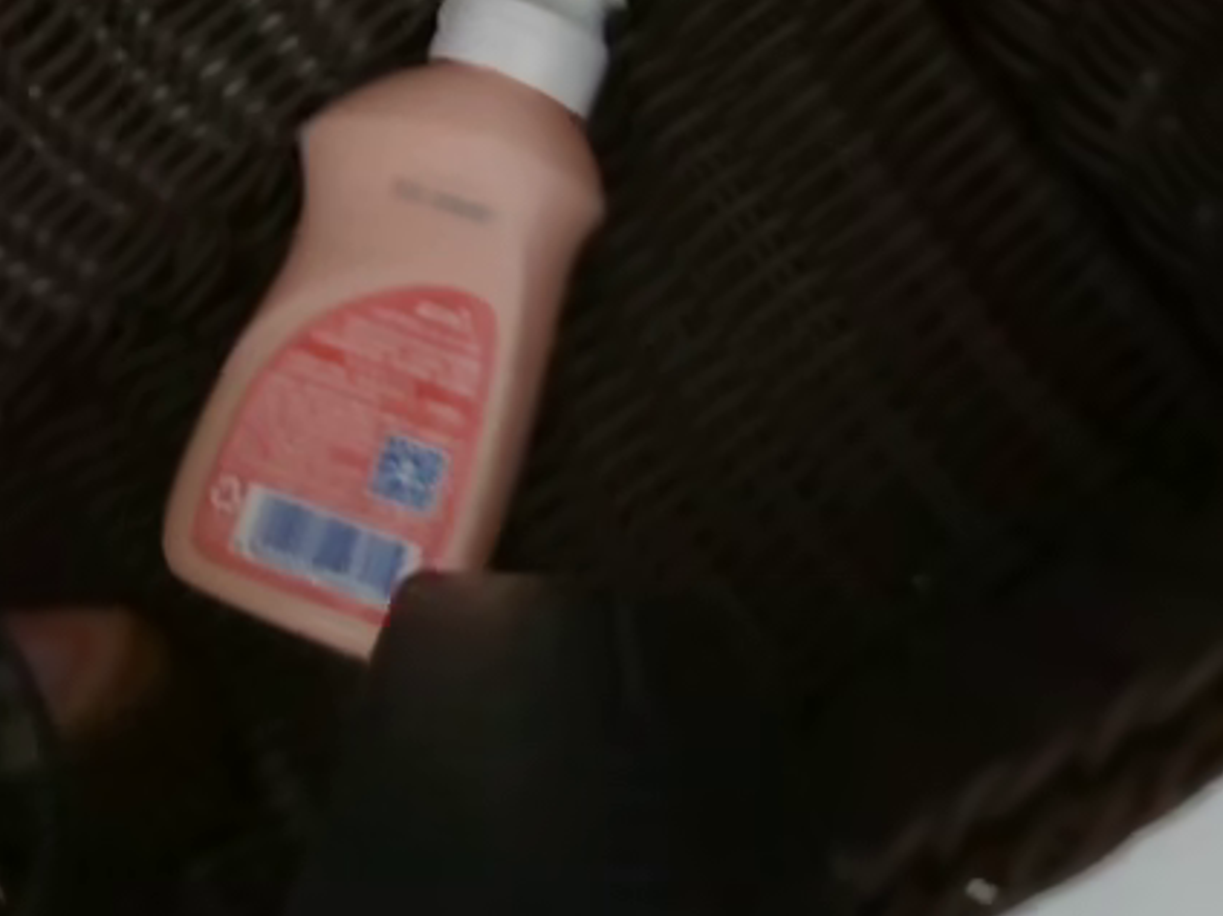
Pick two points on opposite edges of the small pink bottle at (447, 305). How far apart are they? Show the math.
Real size ≈ 4.6 cm
Opposite edges: (289, 247), (552, 345)
Size in the image = √((552 − 289)² + (345 − 247)²) = 281 px
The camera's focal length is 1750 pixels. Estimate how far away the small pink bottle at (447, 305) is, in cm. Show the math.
Distance from the camera = focal length × real size ÷ size in the image = 1750 × 4.6 ÷ 281 = 28.6 cm
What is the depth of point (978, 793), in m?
0.208
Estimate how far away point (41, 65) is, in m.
0.267
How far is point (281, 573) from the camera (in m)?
0.283
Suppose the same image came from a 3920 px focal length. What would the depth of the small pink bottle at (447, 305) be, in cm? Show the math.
Distance from the camera = focal length × real size ÷ size in the image = 3920 × 4.6 ÷ 281 = 64.2 cm
